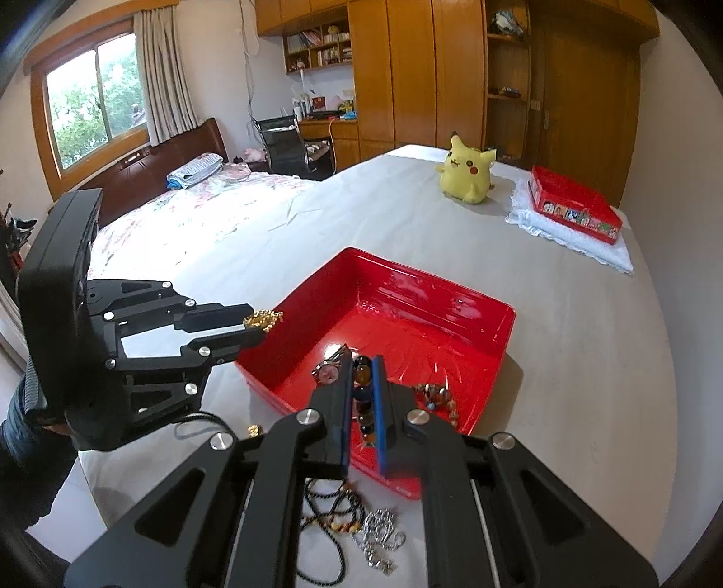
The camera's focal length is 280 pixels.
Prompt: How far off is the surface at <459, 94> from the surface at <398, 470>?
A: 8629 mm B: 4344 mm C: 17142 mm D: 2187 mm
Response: D

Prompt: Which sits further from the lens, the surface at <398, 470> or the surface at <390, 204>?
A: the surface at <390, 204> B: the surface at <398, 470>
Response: A

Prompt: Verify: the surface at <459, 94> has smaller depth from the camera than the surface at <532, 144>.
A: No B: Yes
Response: B

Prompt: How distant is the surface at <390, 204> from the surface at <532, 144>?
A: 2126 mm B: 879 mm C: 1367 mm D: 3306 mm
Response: A

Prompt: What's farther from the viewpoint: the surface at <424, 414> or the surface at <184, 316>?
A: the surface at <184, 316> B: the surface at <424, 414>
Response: A

